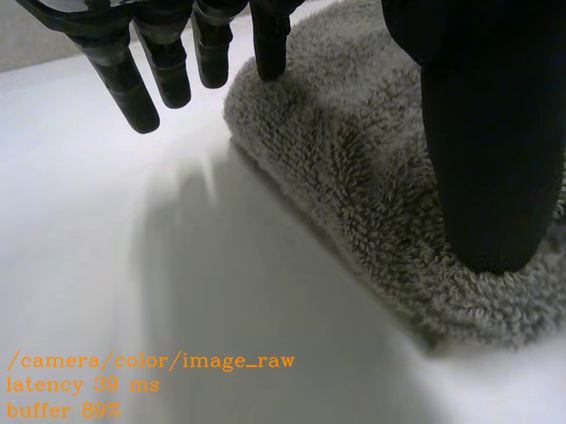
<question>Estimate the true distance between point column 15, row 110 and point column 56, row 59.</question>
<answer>Somewhere around 259mm.</answer>
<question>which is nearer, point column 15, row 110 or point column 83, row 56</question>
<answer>The closer one is point column 15, row 110.</answer>
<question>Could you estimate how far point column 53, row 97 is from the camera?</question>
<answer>Somewhere near 416mm.</answer>
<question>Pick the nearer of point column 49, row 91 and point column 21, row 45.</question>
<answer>It's point column 49, row 91.</answer>
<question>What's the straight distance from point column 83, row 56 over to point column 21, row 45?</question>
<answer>About 97mm.</answer>
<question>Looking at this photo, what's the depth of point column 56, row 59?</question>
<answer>I'd estimate 591mm.</answer>
